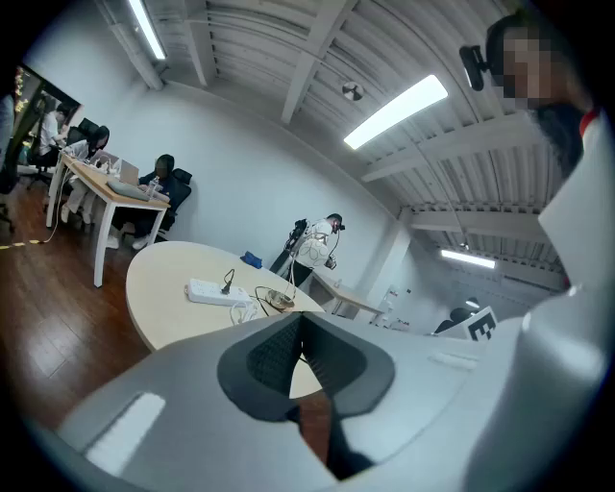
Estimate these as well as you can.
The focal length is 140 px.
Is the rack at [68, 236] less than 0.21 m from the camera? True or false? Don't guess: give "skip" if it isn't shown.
skip
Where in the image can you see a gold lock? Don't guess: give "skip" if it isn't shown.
skip
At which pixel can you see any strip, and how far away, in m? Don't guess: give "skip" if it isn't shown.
[217, 293], 0.41 m
